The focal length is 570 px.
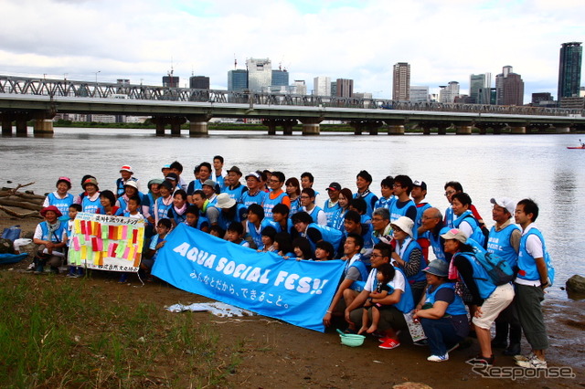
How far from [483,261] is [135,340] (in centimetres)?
362

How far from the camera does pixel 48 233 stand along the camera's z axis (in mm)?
8992

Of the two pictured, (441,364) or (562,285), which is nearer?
(441,364)

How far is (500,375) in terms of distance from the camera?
5.78m

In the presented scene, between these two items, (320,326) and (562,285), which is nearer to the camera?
(320,326)

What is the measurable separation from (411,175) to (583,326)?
2355 cm

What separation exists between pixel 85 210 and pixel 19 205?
6040 mm

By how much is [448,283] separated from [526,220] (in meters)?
1.04

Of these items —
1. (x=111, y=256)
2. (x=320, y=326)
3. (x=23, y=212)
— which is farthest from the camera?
(x=23, y=212)

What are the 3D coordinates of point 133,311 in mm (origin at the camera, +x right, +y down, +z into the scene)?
(-1918, 1421, 6867)

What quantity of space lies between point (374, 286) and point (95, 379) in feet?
10.1

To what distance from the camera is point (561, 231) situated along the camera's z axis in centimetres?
1492

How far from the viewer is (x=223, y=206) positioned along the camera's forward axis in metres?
8.98

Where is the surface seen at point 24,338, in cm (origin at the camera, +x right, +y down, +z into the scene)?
(-256, 138, 542)

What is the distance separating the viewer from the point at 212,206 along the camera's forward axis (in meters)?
9.23

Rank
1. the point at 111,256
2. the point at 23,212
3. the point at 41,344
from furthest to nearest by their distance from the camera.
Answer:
the point at 23,212
the point at 111,256
the point at 41,344

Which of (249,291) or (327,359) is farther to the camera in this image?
(249,291)

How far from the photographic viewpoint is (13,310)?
6.36 meters

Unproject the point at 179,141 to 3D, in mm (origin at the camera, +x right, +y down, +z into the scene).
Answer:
(-13846, -6558, 69625)

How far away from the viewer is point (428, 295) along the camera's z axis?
20.0 ft

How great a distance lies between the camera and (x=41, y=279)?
322 inches

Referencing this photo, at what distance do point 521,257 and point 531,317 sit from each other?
0.63m

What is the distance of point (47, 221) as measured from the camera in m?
9.02
